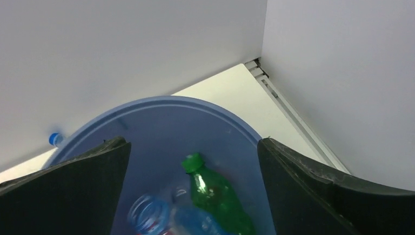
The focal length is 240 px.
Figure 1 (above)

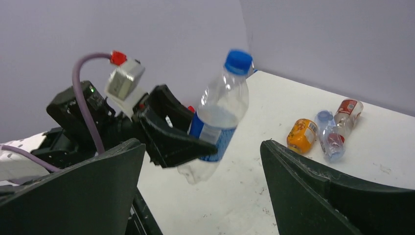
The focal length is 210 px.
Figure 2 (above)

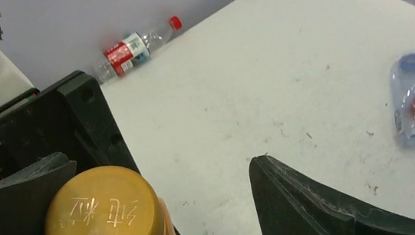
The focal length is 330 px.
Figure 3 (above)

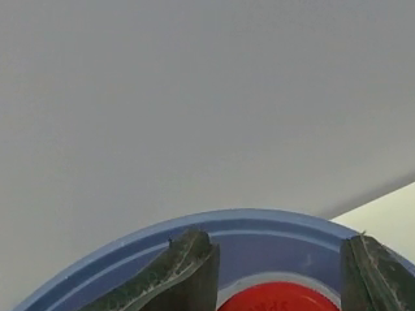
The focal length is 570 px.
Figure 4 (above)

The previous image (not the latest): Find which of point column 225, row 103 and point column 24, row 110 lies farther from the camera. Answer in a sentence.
Of point column 225, row 103 and point column 24, row 110, the one farther from the camera is point column 225, row 103.
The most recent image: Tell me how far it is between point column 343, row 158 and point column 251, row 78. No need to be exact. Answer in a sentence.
The direct distance between point column 343, row 158 and point column 251, row 78 works out to 14 centimetres.
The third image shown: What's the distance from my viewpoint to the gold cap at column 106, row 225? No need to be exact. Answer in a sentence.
The photo places the gold cap at column 106, row 225 at a depth of 10 centimetres.
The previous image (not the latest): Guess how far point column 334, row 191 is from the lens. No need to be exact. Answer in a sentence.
Along the camera's viewing axis, point column 334, row 191 is 10 centimetres out.
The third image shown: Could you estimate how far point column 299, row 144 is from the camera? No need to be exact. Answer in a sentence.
The photo places point column 299, row 144 at a depth of 58 centimetres.
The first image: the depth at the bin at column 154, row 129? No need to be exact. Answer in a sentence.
The distance between the lens and the bin at column 154, row 129 is 29 centimetres.
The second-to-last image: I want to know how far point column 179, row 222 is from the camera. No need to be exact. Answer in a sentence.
The range from the camera to point column 179, row 222 is 54 centimetres.
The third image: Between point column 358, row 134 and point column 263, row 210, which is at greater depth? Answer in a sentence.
In terms of distance to the camera, between point column 358, row 134 and point column 263, row 210 the larger belongs to point column 358, row 134.
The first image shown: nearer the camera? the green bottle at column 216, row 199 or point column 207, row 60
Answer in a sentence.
Looking at the green bottle at column 216, row 199 and point column 207, row 60, what sits nearer the lens is the green bottle at column 216, row 199.
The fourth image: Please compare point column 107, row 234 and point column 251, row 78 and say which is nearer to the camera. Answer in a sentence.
Of point column 107, row 234 and point column 251, row 78, nearest the camera position is point column 251, row 78.
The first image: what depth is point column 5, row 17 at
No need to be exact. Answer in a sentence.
Point column 5, row 17 appears at a camera distance of 32 centimetres.
